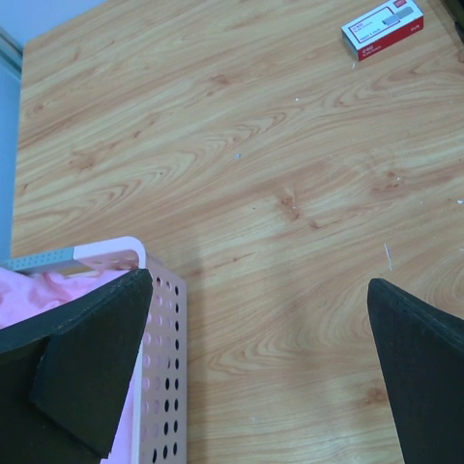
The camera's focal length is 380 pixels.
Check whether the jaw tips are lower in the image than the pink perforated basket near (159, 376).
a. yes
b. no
b
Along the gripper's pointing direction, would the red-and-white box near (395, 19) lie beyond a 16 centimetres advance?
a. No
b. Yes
b
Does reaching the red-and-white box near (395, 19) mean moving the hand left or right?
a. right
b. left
a
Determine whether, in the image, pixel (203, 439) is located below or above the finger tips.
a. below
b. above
a
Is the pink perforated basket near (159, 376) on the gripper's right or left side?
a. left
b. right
a
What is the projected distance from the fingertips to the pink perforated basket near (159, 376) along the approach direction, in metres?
0.012 metres
